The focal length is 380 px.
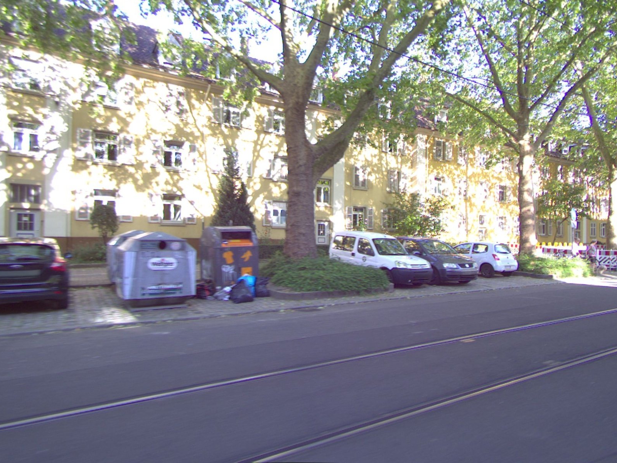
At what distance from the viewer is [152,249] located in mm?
7962

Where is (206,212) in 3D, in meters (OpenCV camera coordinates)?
(-6.05, -1.11, 22.26)

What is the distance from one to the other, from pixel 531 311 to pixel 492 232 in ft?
103

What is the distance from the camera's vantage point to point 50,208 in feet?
58.8

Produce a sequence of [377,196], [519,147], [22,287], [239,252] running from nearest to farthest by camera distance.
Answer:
[22,287] → [239,252] → [519,147] → [377,196]

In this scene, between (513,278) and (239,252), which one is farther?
(513,278)

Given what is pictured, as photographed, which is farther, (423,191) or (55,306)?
(423,191)

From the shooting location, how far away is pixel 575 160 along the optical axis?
38.1m

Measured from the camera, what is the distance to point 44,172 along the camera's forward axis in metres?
17.8

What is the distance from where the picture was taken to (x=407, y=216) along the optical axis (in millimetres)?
26799

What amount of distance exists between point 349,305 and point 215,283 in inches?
136

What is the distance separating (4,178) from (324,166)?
1491cm

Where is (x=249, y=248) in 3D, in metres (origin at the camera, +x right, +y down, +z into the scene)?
(-1.61, 0.43, 10.21)

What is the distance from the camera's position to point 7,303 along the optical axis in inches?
321

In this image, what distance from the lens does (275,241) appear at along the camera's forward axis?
973 inches

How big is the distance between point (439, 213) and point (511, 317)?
26.8 meters

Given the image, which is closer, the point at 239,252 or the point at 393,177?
the point at 239,252

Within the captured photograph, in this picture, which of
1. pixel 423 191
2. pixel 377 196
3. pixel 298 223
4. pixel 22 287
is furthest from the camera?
pixel 423 191

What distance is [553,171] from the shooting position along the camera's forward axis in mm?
43006

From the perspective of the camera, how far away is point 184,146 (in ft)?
70.7

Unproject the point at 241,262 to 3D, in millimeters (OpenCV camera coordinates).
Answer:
(-1803, 806, 10089)

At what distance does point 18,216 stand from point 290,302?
15.8 metres

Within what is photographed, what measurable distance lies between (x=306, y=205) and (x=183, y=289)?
4944 millimetres
